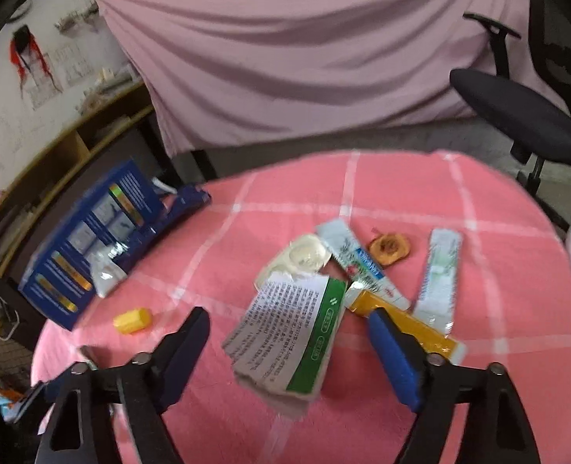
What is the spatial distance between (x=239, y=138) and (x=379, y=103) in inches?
23.26

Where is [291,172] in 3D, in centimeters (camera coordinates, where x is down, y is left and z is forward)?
(-6.1, -0.6, 24.2)

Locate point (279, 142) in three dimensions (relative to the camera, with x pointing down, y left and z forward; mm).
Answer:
(-422, 27, 1080)

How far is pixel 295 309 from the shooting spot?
0.379ft

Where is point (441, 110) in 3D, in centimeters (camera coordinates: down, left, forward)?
(-46.3, -57.6, 66.6)

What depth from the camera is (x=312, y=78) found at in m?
0.738

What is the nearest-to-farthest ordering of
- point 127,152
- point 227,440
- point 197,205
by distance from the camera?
point 227,440 → point 197,205 → point 127,152

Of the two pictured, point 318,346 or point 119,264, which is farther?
point 119,264

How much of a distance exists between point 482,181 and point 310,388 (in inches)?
8.88

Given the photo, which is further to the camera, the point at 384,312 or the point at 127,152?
the point at 127,152

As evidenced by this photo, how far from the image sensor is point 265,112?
0.875 metres

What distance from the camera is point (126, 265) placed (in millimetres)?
184

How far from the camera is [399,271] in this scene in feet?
0.449

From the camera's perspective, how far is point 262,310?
12.0 cm

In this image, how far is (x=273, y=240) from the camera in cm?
18.3

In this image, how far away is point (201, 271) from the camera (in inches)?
6.88

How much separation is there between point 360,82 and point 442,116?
1.104 ft

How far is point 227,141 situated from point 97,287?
3.083 feet

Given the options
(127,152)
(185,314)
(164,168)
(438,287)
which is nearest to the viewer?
(438,287)

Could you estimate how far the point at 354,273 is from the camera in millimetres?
138

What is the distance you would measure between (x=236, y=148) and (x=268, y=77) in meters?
0.450

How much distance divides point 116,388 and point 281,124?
3.200 feet

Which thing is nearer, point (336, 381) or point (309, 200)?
point (336, 381)
